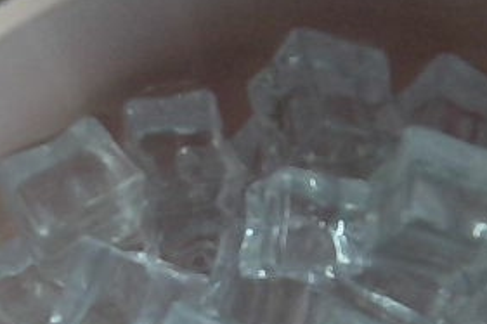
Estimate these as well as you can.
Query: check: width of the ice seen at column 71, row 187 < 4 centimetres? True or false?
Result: True
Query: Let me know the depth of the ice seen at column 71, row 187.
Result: I'd say 6.3 inches.
